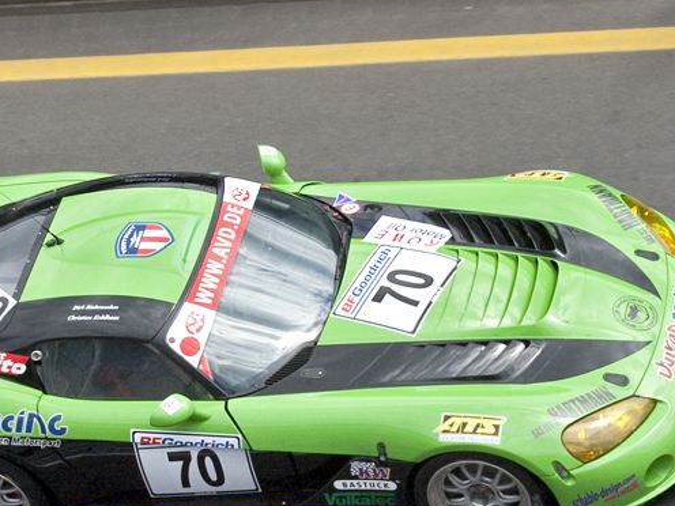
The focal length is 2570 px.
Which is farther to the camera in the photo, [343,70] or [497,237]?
[343,70]

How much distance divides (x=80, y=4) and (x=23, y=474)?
8254 mm

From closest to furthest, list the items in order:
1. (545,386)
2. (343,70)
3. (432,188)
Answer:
(545,386), (432,188), (343,70)

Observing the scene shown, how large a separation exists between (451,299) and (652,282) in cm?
89

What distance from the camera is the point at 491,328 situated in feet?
33.9

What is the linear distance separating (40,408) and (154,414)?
2.16 ft

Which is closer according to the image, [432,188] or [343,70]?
[432,188]

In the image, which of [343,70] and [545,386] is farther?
[343,70]

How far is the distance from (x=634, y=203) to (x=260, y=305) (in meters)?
2.37

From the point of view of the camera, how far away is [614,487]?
9642 millimetres

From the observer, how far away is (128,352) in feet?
33.1

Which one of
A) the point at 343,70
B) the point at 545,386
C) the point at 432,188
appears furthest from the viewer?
the point at 343,70

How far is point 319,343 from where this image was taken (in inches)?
405

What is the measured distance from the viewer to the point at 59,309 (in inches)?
407

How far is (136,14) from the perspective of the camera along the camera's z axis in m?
18.0

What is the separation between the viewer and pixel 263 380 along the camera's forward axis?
1006 cm

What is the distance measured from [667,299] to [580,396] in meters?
1.14

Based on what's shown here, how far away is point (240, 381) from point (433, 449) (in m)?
0.87

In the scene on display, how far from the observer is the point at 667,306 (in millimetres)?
10648

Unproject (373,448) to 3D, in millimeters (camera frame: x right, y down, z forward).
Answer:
(137, 741, 9756)

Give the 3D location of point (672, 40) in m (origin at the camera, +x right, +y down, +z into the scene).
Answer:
(2.05, -1.30, 15.81)

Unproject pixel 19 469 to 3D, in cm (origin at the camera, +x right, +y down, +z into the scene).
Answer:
(-129, 88, 1037)

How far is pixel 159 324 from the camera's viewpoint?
10066mm
